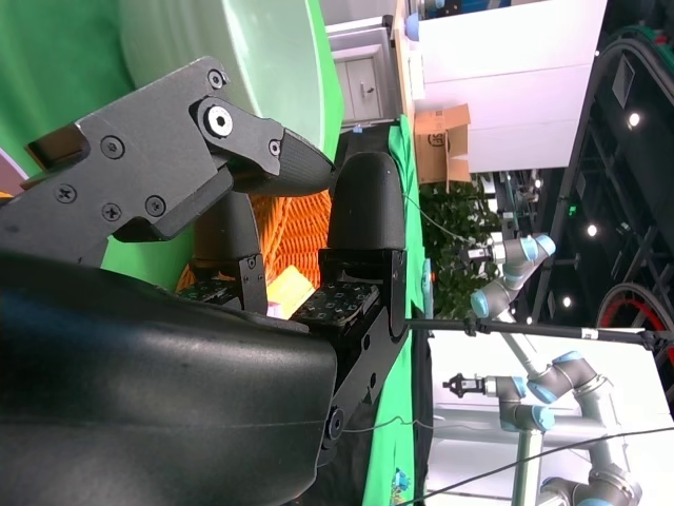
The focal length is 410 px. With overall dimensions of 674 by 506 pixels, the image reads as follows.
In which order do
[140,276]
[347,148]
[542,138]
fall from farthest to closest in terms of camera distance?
[542,138] → [347,148] → [140,276]

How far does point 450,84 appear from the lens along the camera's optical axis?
2553 mm

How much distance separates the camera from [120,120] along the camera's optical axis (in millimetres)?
85

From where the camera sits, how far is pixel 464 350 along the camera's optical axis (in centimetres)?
216.2

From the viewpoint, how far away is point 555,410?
1.639 m

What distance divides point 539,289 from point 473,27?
4696mm

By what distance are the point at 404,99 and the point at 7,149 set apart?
2.226 meters

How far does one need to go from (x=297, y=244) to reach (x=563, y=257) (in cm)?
635.8

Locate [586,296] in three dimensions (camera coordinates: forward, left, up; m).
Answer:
(5.742, -3.452, -0.633)

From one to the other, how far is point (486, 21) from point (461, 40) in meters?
0.154

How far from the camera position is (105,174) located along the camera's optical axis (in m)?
0.082

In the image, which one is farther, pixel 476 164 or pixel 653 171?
pixel 653 171

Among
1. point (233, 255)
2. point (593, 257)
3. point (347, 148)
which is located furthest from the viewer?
point (593, 257)

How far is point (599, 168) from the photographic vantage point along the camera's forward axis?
17.975 ft

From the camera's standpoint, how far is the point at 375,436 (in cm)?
81.6

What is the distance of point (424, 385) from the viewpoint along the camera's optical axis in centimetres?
130.1

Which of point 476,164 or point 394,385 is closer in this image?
point 394,385

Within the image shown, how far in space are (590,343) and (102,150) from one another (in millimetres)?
2492

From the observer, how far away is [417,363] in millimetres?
1238

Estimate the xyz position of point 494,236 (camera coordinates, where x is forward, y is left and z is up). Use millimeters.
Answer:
(5260, -1961, 197)

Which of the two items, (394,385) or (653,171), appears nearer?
(394,385)

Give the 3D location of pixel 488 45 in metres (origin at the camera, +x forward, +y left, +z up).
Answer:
(2.334, -0.840, 1.186)

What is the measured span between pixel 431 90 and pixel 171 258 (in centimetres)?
258.8
